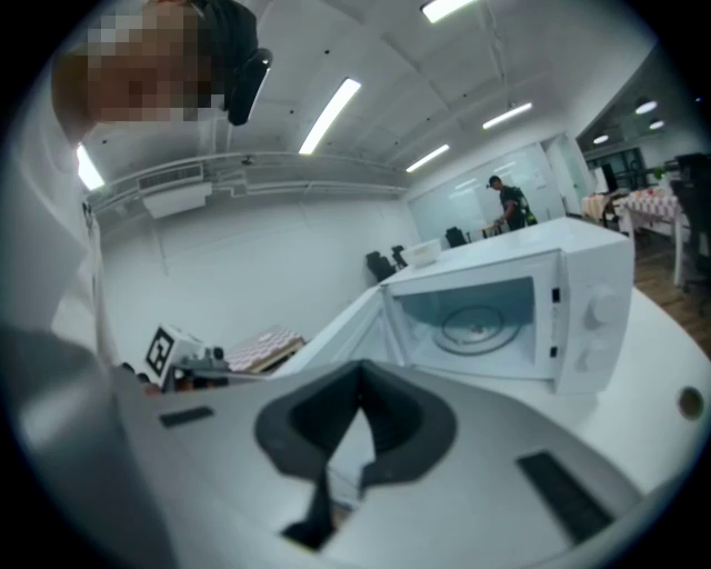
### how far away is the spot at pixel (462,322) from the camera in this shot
0.44m.

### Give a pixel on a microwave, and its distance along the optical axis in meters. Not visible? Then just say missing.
(500,323), 0.36m

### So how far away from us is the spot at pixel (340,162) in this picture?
3.71m.

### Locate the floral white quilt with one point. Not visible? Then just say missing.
missing

